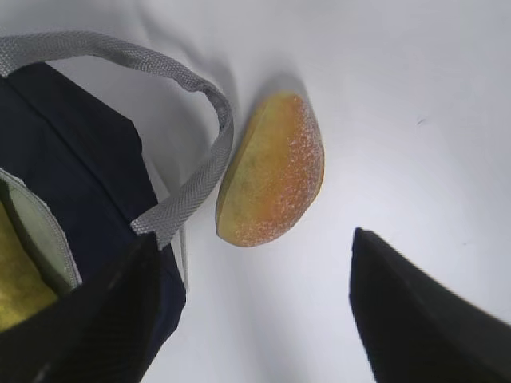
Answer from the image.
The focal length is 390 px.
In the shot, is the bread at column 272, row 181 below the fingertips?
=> no
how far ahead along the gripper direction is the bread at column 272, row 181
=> 0.126 metres
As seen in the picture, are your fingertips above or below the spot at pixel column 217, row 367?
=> above
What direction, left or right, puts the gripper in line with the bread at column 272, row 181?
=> right
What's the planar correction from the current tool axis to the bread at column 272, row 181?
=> right by 0.015 metres, down by 0.033 metres
